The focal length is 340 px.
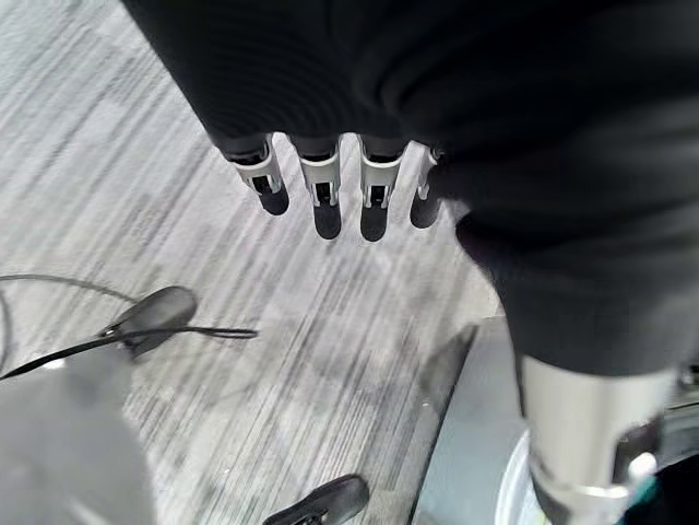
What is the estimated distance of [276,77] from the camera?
6.1 cm

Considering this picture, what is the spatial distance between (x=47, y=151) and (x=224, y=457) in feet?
1.60

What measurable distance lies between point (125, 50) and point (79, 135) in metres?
0.15

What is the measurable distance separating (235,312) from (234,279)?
0.05 m

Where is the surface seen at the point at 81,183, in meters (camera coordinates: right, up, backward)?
(-0.376, 0.137, -0.471)

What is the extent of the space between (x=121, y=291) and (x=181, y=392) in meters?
0.16

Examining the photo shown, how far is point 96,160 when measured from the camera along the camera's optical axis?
1.573 feet

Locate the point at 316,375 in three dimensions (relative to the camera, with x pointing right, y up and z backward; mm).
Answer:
(-65, -150, -554)

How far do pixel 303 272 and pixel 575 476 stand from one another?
0.49m

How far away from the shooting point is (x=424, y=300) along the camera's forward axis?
646 millimetres

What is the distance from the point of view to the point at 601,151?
0.05 m

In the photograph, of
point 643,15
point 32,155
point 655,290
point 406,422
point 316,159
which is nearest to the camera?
point 643,15

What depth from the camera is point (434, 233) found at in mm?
676

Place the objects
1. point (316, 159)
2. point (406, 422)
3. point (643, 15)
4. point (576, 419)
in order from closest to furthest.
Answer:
1. point (643, 15)
2. point (576, 419)
3. point (316, 159)
4. point (406, 422)

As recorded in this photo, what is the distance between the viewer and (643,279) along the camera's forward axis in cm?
6.2

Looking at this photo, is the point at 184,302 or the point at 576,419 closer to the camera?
the point at 576,419

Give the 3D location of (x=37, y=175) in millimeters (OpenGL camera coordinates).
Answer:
(-424, 144, -455)

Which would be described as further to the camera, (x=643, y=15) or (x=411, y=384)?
(x=411, y=384)

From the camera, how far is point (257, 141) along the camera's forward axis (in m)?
0.09

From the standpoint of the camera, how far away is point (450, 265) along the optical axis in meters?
0.68

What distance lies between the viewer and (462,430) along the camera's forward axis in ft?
1.79

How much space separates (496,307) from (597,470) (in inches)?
25.67

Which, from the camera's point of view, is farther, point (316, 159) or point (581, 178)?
point (316, 159)
